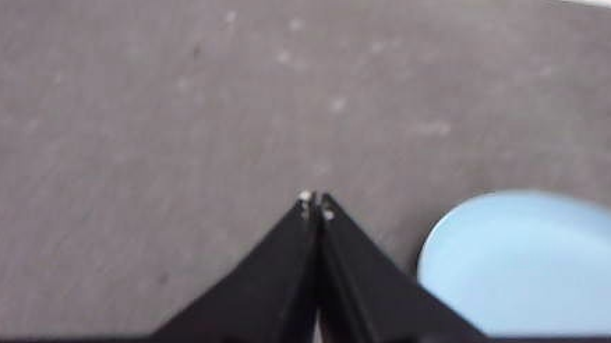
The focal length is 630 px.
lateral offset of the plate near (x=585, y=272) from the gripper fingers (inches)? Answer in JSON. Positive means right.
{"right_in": 6.6}
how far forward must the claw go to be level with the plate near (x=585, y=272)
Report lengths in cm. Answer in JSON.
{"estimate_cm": 21.5}
